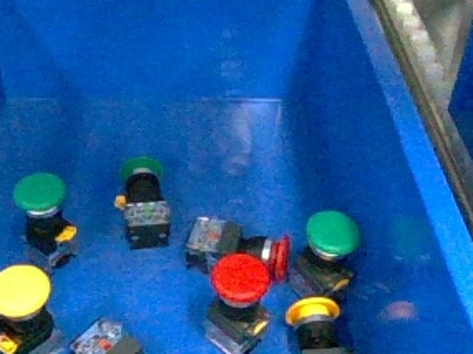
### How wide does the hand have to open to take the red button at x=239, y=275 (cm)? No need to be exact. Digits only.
4

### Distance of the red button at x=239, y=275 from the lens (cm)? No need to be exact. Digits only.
45

